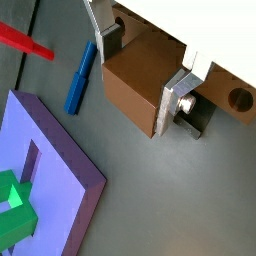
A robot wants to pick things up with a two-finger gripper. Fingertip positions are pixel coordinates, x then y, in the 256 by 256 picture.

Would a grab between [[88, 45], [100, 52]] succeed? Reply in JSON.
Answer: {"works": false, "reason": "off_balance"}

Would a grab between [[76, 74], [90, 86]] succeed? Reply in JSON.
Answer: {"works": true}

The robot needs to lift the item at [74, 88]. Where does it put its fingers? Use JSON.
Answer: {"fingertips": [[70, 78], [91, 98]]}

